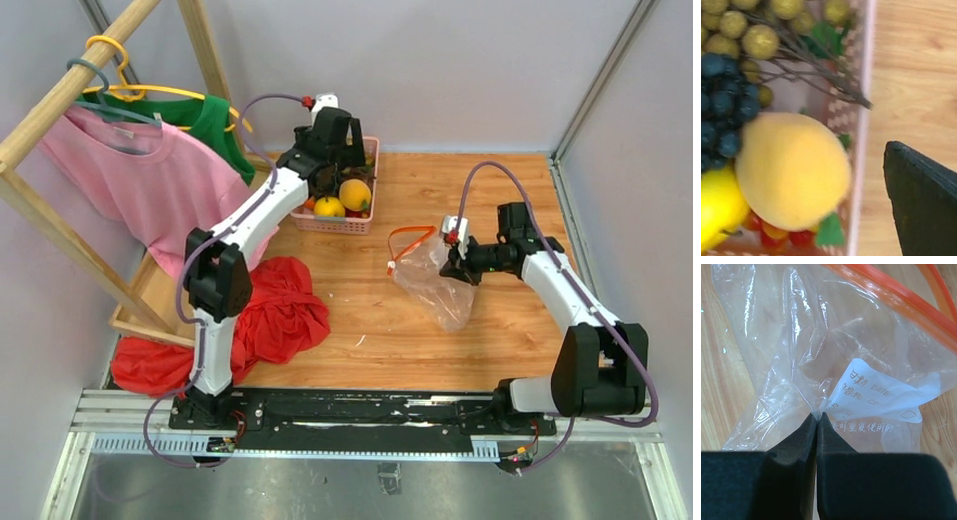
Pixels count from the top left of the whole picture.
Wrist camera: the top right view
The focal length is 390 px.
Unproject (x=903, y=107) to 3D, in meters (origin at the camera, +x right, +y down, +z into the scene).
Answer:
(0.074, -0.022, 0.413)

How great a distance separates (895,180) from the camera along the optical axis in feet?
0.467

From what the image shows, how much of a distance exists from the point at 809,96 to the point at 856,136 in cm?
8.9

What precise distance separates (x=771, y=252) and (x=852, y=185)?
0.315 ft

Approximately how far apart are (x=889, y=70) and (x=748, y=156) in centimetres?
20.5

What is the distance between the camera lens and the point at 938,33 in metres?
0.436

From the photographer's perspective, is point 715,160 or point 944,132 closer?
point 715,160

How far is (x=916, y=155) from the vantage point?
5.14 inches

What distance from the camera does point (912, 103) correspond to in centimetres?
41.6

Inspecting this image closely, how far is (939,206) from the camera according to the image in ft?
0.353

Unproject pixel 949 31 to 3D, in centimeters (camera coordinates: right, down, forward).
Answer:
(12.9, -10.5, 44.0)

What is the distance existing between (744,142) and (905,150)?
6.14 inches

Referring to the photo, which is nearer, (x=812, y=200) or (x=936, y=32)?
(x=812, y=200)

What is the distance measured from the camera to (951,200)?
0.331 ft

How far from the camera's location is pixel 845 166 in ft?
0.906

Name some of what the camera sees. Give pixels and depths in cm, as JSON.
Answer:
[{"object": "pink basket", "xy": [865, 43], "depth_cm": 31.7}, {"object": "fake food", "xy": [743, 83], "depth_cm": 27.9}]

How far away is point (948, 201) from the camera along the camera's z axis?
4.02 inches

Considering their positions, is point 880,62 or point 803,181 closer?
point 803,181
